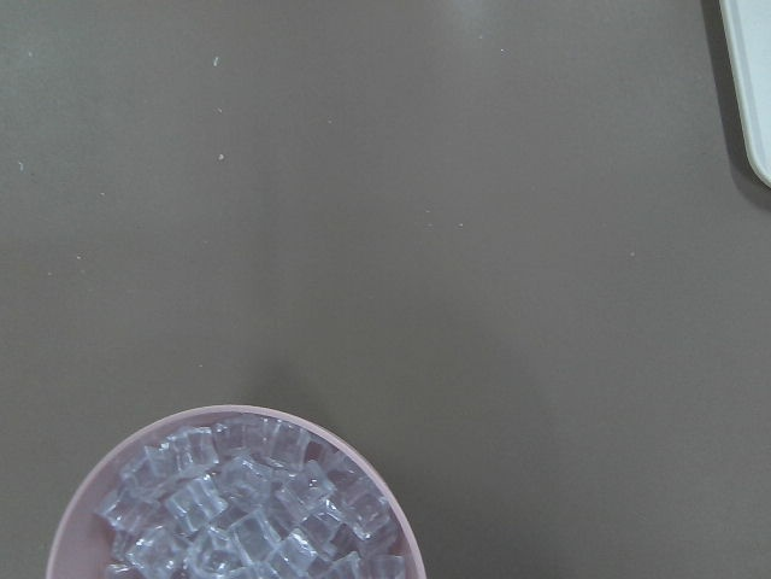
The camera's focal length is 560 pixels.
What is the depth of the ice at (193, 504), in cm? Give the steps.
True size ~ 2.7 cm
Opposite edges: (176, 518), (216, 488)
Size in the image = sqrt((216 - 176)**2 + (518 - 488)**2) = 50 px
Distance from the camera = focal length * true size / size in the image = 560 * 2.7 / 50 = 30.2 cm
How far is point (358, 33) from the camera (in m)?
0.399
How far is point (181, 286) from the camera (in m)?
0.395
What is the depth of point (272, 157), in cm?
39.7
